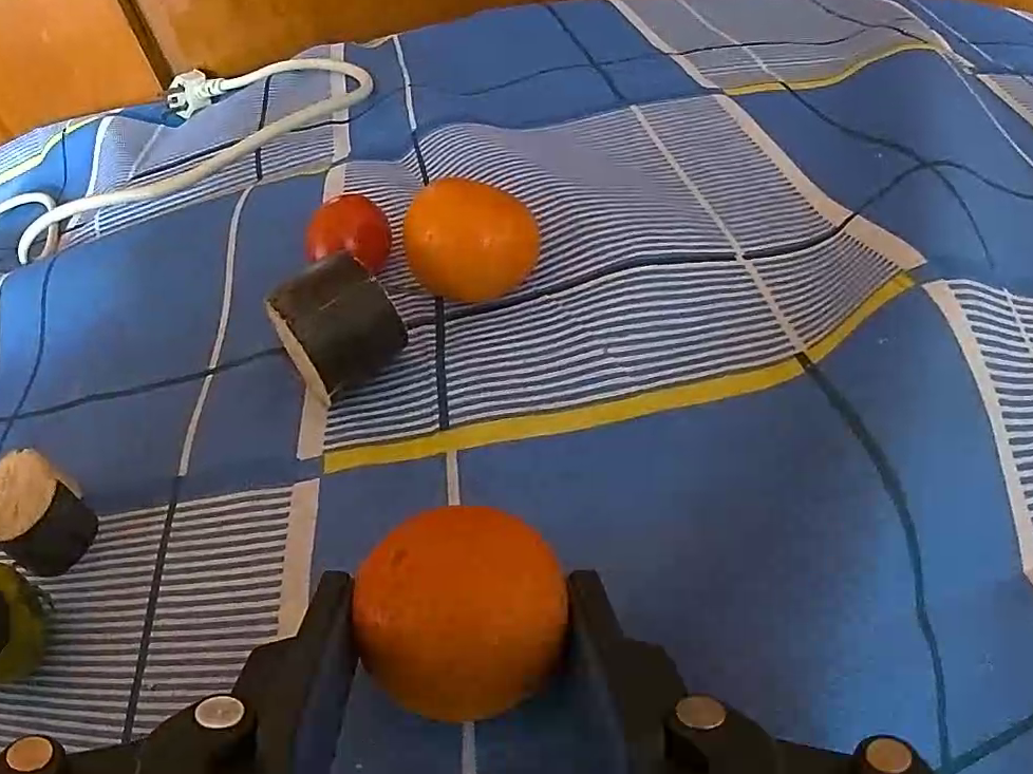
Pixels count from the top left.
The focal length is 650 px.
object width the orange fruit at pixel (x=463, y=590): 0.035 meters
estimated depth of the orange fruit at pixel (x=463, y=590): 0.097 meters
